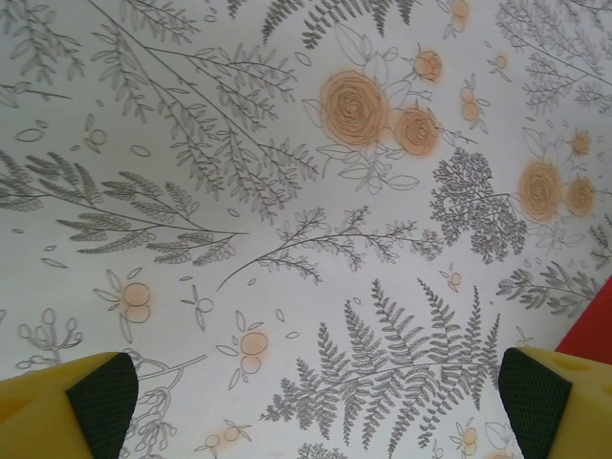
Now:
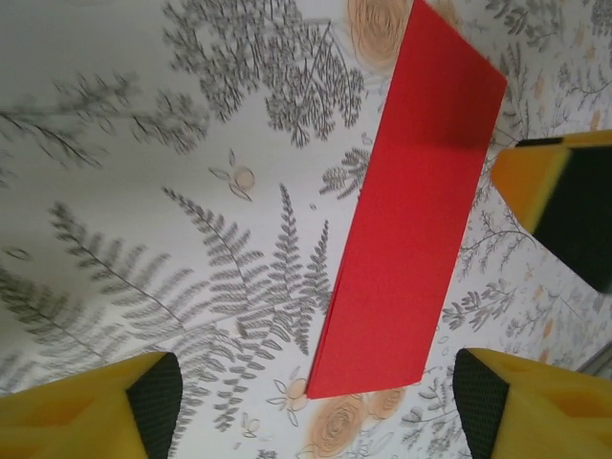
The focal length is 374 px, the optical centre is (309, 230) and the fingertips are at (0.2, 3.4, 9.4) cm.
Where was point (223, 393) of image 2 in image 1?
[426, 418]
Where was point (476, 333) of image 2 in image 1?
out of view
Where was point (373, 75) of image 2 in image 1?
[533, 223]
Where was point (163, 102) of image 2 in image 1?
[424, 234]
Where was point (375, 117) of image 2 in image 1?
[533, 249]
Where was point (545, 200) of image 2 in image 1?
out of view
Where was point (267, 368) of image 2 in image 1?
[452, 410]
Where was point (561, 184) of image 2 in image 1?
out of view
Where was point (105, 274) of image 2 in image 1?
[385, 320]
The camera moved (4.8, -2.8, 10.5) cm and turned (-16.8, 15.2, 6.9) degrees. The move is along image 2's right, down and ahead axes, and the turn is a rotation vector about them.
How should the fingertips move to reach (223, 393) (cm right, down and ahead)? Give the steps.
Match in image 1: (426, 418)
Lens distortion: small
Without the rotation = (426, 418) rotated by (16.8, -15.2, -6.9) degrees = (330, 282)
Parallax in y = 282 - 393 = -111 px
Pixels from centre = 282 - 230 = 52 px
Depth = (focal length * move down - pixels from centre * move ahead) / parallax = (374 * (-2.8) - 52 * 10.5) / (-111) = (-1047.2 - 546) / (-111) = -1593.2 / (-111) = 14.4 cm
Right of the camera = (x - centre x) * depth / focal length = (223 - 309) * 14.4 / 374 = -3.3 cm
Down from the camera = (y - centre y) * depth / focal length = (393 - 230) * 14.4 / 374 = 6.3 cm
From the fingertips = (right, down, depth) - fingertips = (-3.3, 6.3, 14.4) - (0.2, 3.4, 9.4) = (-3.5, 2.9, 5.0) cm
Between the fingers? no
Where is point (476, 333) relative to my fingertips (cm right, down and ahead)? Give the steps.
Match in image 1: out of view, so can't triangulate
Depth by eye ~ 27.3 cm
Right of the camera = (x - centre x) * depth / focal length = (476 - 309) * 27.3 / 374 = 12.2 cm
Down from the camera = (y - centre y) * depth / focal length = (333 - 230) * 27.3 / 374 = 7.5 cm
From the fingertips = (right, down, depth) - fingertips = (12.2, 7.5, 27.3) - (0.2, 3.4, 9.4) = (12.0, 4.1, 17.9) cm
Between the fingers? no
